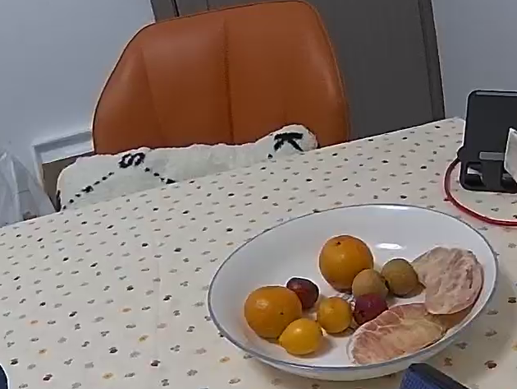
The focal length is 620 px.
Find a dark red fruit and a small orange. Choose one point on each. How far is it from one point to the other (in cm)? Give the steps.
Dark red fruit: pixel (307, 290), depth ≈ 44.8 cm
Small orange: pixel (271, 308), depth ≈ 41.6 cm
Gap in the image plane ≈ 3.2 cm
Depth gap = 44.8 - 41.6 = 3.2 cm
Total distance = √(gap in the image plane² + depth gap²) = √(3.2² + 3.2²) = 4.5 cm
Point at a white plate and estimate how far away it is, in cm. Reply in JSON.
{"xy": [394, 230], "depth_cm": 48.8}
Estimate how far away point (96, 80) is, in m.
1.946
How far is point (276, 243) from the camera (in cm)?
50.6
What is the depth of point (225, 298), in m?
0.450
